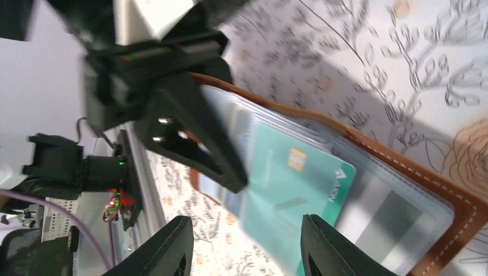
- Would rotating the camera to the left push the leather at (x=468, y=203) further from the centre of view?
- yes
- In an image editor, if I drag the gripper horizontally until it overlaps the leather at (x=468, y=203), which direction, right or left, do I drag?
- right
